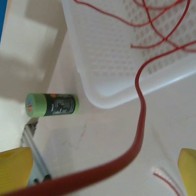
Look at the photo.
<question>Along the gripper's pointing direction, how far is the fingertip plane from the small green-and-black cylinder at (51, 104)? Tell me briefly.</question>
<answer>Around 0.219 metres forward.</answer>
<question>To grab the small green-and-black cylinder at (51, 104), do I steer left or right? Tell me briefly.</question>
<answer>Hmm, left.</answer>
